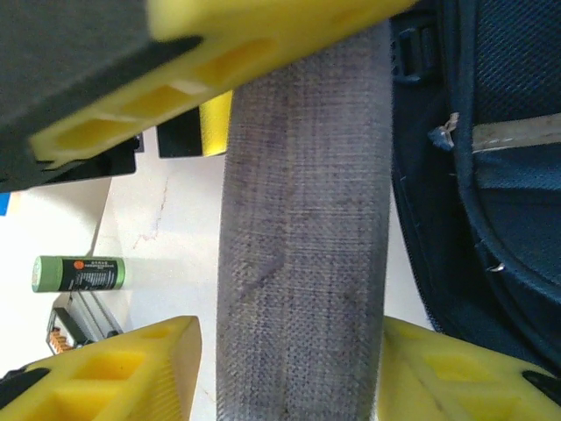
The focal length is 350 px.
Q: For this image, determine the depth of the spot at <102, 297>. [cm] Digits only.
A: 55.8
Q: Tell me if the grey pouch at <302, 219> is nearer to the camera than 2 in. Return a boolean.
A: false
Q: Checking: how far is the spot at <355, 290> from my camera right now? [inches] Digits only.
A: 2.6
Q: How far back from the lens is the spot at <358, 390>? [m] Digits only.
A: 0.068
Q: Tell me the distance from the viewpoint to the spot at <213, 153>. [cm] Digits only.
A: 11.9
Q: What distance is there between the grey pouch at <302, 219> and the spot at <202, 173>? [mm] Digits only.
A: 347
